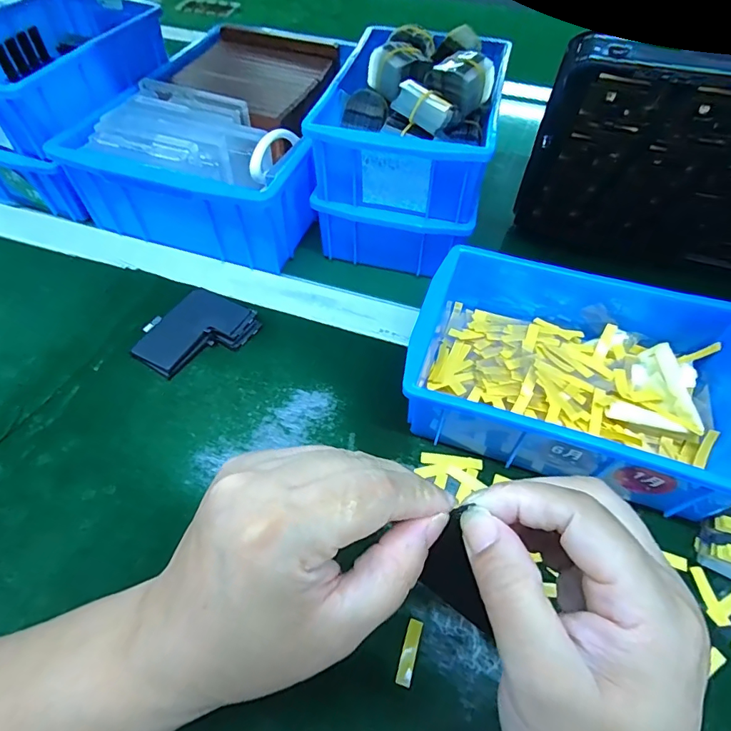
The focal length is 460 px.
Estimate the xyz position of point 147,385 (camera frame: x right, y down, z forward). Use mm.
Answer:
(-158, 14, 331)

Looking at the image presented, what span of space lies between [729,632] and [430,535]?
206 mm

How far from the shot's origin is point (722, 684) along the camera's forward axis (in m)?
0.232

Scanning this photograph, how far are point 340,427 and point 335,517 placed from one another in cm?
17.7

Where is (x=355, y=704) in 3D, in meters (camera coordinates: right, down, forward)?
(-0.005, 0.165, 0.223)

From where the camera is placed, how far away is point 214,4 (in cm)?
79.9

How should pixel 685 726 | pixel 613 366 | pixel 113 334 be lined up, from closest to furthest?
pixel 685 726, pixel 613 366, pixel 113 334

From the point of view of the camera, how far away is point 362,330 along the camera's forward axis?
1.195 feet

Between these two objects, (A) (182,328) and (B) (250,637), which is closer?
(B) (250,637)

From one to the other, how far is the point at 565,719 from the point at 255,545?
0.099 meters

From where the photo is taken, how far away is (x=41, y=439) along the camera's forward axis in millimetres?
306

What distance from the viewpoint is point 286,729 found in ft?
0.713

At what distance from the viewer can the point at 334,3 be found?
0.823 metres

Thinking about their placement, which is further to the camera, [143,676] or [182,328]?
[182,328]

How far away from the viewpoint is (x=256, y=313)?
1.201ft

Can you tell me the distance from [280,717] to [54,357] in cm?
28.6

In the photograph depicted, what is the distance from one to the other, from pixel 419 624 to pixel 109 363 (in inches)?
10.96

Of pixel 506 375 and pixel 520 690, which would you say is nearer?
pixel 520 690

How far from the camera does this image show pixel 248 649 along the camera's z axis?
0.138 metres

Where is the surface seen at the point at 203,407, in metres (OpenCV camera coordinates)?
(-0.114, 0.030, 0.324)

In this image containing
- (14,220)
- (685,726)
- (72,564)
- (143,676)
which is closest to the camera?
(685,726)

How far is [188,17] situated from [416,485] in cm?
93.0

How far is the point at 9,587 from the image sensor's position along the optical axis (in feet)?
0.830
